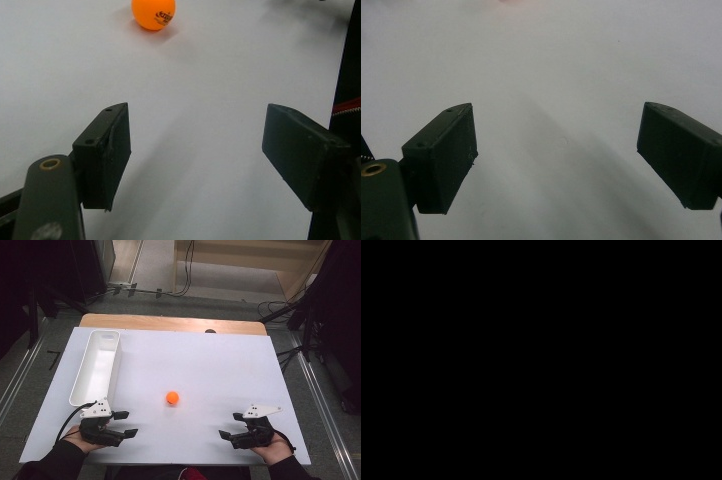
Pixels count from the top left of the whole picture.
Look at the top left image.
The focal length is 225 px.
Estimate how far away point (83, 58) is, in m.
0.179
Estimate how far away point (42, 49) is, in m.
0.175
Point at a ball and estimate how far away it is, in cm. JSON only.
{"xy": [154, 10], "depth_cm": 19.1}
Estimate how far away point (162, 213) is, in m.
0.129
